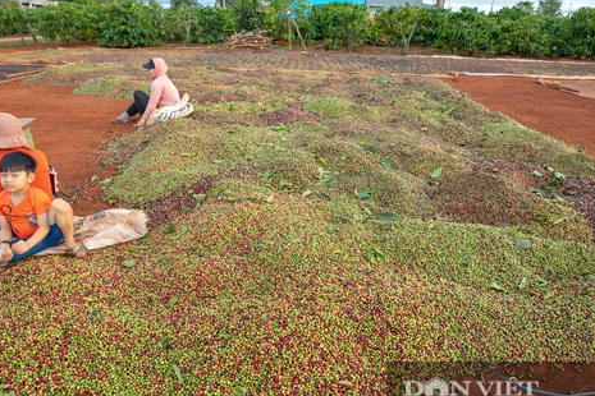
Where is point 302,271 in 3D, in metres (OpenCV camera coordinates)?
(0.03, 0.51, 2.99)

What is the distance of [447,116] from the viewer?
7546mm

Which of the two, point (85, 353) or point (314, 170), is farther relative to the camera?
point (314, 170)

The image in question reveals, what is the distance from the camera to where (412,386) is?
230cm

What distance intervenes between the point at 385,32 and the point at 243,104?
14430 millimetres

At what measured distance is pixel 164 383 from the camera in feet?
7.29

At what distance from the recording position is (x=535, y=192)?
4570 mm

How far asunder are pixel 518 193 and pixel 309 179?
2.02 metres

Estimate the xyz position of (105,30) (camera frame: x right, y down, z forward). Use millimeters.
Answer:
(-8389, -7340, 18813)

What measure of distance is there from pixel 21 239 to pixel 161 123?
3436 millimetres

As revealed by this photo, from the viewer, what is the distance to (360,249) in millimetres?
3252

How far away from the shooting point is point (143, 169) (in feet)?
15.4

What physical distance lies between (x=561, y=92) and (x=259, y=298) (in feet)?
34.9

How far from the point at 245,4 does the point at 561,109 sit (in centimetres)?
1529

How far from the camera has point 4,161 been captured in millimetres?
2627

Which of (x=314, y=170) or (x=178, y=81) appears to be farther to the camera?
(x=178, y=81)

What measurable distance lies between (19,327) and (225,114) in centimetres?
477

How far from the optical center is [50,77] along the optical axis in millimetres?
10240

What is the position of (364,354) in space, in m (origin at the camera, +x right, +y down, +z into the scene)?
(0.37, 0.87, 2.42)

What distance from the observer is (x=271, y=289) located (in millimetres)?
2879

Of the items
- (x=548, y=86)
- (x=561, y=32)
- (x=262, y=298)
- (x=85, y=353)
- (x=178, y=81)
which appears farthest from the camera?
(x=561, y=32)

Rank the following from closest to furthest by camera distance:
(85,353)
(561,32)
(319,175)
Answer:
1. (85,353)
2. (319,175)
3. (561,32)
